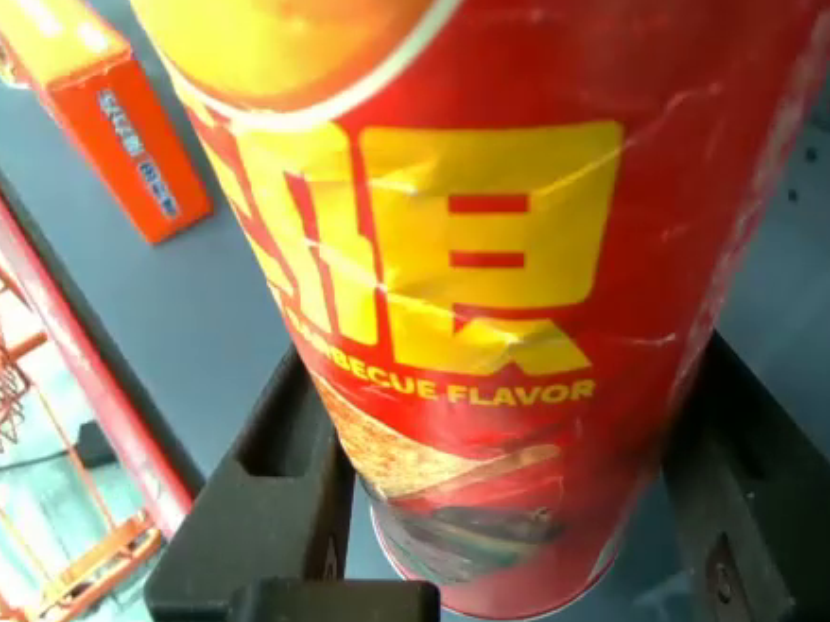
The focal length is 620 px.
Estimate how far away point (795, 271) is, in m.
0.316
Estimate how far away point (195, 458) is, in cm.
27.1
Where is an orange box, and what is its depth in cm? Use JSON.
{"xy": [53, 48], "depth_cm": 28.3}
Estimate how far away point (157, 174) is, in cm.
32.0
